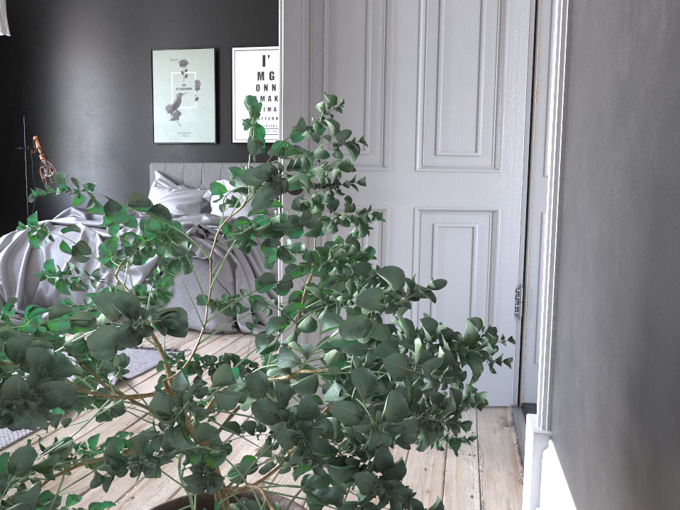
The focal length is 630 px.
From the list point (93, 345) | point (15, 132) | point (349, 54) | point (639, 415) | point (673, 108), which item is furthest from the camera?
point (15, 132)

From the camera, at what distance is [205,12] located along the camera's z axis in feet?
23.5

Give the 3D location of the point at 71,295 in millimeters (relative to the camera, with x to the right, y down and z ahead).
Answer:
(-1954, 295, 4580)

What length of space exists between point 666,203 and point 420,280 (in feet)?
6.67

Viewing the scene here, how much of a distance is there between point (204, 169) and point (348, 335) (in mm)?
6793

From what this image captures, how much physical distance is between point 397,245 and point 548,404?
122 centimetres

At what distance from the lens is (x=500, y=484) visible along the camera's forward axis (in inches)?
82.2

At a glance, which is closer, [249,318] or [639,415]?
[639,415]

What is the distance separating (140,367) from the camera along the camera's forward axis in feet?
11.2

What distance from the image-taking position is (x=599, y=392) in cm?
110

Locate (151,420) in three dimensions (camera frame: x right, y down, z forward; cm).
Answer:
(-79, 70, 263)

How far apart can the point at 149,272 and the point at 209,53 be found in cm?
360

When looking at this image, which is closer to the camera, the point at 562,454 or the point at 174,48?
the point at 562,454

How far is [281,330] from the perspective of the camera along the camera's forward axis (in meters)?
1.09

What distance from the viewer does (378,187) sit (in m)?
2.72

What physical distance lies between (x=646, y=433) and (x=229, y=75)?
22.8 ft

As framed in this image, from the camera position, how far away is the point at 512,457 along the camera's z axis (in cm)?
232

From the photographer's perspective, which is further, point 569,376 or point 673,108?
point 569,376

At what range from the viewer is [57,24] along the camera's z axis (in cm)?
753

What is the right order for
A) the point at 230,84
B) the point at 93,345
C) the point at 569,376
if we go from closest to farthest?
the point at 93,345 < the point at 569,376 < the point at 230,84

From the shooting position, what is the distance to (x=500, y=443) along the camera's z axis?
244 cm

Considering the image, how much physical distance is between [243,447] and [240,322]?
1.98 m

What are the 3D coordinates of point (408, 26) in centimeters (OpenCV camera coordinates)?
(29, -96, 267)
